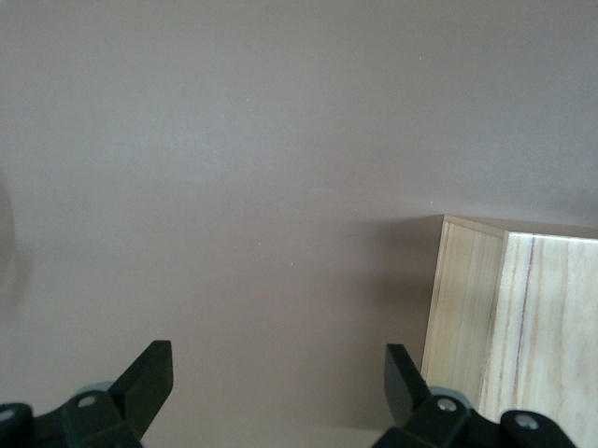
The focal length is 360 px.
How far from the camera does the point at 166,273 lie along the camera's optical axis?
0.644 m

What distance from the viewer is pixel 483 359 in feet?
1.407

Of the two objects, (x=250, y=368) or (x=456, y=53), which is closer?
(x=456, y=53)

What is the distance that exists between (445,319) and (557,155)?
32.9 cm

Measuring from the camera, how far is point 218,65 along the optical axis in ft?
1.952

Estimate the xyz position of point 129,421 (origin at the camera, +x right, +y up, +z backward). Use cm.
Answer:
(-4.2, -4.8, -8.8)

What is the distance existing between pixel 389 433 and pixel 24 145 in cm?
76.0

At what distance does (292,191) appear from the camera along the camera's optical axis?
2.021 ft

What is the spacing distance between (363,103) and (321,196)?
0.168 metres

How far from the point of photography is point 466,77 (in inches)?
22.86

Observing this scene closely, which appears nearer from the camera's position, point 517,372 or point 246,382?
point 517,372

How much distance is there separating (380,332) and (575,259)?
12.91 inches

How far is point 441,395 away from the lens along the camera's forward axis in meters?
0.145

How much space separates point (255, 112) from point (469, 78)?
35.2 centimetres

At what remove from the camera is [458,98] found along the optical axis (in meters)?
0.585

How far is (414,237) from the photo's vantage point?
2.023 feet

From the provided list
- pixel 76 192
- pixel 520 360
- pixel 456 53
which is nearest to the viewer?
pixel 520 360

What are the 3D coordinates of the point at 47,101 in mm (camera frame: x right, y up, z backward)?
(-437, 218, -615)

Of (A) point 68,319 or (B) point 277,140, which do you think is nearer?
(B) point 277,140

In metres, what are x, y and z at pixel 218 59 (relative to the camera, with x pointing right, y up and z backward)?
(-0.138, 0.279, -0.594)

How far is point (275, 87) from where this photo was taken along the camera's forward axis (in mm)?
595

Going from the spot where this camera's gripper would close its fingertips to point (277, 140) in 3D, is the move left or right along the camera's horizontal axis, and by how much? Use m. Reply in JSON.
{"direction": "left", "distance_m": 0.030}

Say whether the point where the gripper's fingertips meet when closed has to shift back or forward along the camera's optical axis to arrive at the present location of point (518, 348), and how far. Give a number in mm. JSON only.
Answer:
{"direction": "forward", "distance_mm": 251}

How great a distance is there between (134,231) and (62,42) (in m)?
0.337

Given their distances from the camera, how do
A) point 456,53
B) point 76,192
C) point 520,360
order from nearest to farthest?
point 520,360, point 456,53, point 76,192

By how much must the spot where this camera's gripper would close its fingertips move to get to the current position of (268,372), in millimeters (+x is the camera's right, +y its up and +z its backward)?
(-50, -202, -494)

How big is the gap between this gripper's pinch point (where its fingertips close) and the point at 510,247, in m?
0.342
